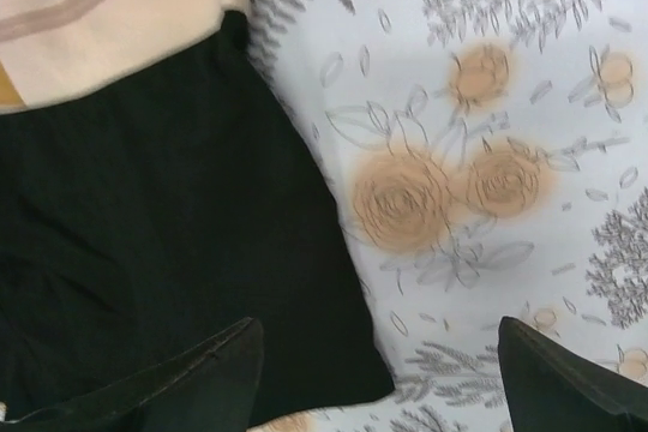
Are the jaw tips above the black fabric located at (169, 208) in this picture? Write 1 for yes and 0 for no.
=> 0
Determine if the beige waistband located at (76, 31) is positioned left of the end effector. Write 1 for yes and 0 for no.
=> 1
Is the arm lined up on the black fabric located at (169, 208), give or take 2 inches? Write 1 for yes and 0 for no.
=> 0
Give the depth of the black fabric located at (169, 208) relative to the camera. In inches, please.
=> 8.2 inches
